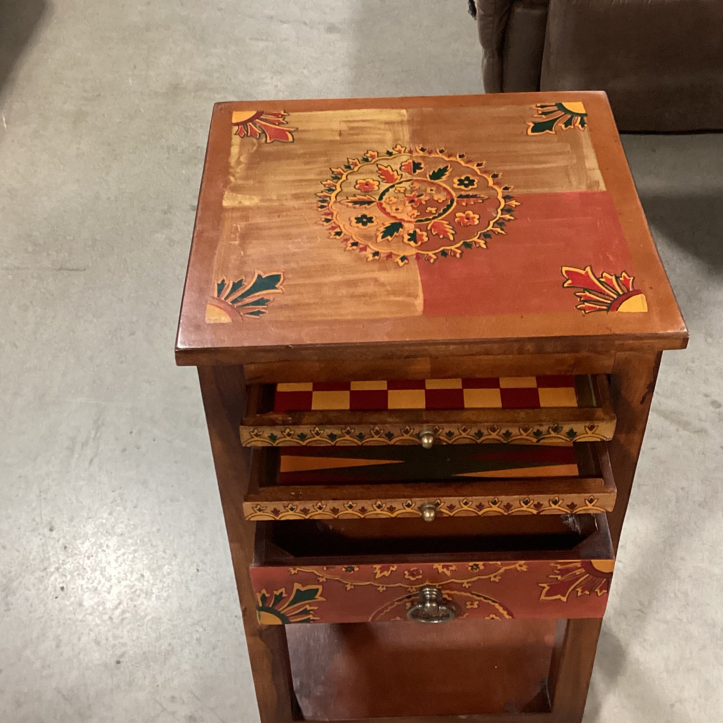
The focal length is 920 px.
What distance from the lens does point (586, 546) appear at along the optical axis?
76 cm

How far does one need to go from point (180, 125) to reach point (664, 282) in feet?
4.89

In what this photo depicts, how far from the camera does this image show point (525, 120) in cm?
94

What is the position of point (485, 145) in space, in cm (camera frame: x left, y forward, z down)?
(-12, 91, -21)

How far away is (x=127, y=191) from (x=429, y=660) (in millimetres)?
1193

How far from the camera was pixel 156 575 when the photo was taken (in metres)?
1.27

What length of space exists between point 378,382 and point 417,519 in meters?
0.18

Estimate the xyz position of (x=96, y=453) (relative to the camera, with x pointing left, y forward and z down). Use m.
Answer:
(0.41, 1.42, 0.14)

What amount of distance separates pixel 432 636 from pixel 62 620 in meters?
0.50

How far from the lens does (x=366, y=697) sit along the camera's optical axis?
1043mm

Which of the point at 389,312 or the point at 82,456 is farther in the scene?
the point at 82,456

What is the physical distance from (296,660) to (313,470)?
383mm

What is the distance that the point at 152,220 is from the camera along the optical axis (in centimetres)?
180

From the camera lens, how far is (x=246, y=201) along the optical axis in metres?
0.85

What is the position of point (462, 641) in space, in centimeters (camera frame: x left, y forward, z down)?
(-12, 108, 33)

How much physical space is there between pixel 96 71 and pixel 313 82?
518 mm

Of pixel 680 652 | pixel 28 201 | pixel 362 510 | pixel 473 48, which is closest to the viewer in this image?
pixel 362 510

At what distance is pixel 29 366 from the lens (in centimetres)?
155

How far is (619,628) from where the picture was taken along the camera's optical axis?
119 cm

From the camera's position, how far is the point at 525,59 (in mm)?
1777

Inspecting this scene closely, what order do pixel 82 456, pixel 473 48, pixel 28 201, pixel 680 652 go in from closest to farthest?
1. pixel 680 652
2. pixel 82 456
3. pixel 28 201
4. pixel 473 48
